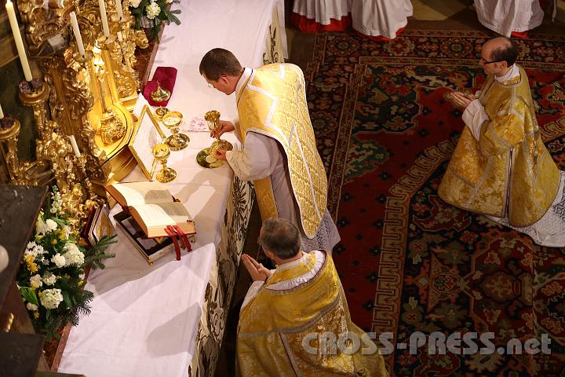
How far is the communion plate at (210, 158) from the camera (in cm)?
464.8
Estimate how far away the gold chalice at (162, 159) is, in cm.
455.9
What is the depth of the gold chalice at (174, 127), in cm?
481.2
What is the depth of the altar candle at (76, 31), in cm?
379.5
